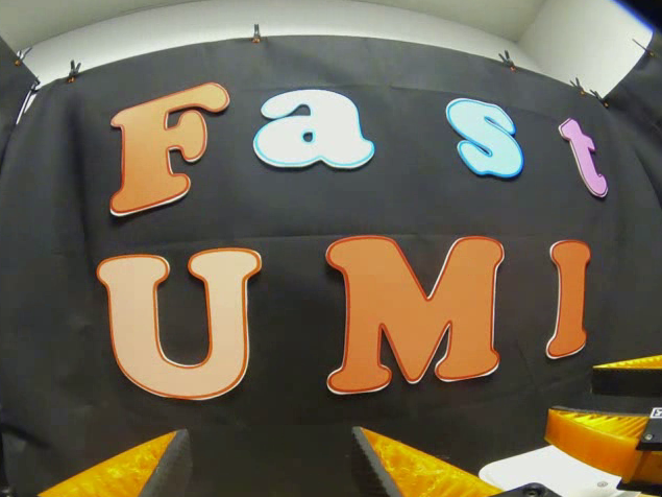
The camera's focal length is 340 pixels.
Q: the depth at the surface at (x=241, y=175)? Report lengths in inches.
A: Roughly 23.9 in from the viewpoint.
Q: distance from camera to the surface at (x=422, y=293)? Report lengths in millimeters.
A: Around 592 mm.
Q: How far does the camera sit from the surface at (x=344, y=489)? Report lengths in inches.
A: The depth is 18.9 in.
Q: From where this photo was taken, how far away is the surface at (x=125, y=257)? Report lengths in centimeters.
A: Maybe 50.1 cm.
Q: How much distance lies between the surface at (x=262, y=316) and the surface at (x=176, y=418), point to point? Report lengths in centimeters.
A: Best guess: 25.8 cm.
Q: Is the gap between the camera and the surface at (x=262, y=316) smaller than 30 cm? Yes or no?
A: No
